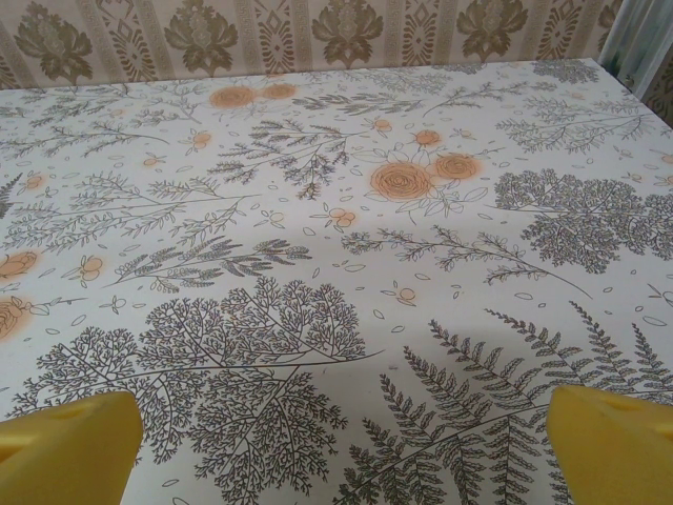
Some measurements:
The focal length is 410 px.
the depth at point (284,101)?
1. 30.2 in 2. 13.8 in
2. 13.8 in
At what distance from the camera does point (237,456) appear?
1. 9.6 in 2. 6.3 in 3. 4.1 in 4. 2.7 in
2. 6.3 in
If you measured from the camera, would point (207,399) or point (651,133) be closer?
1. point (207,399) 2. point (651,133)
1. point (207,399)
How far is point (296,375) from me, looking through this camera?
1. 4.7 in 2. 3.0 in 3. 7.2 in
3. 7.2 in
depth of point (93,92)
1. 48.3 in 2. 87.7 in 3. 26.6 in 4. 14.7 in
4. 14.7 in
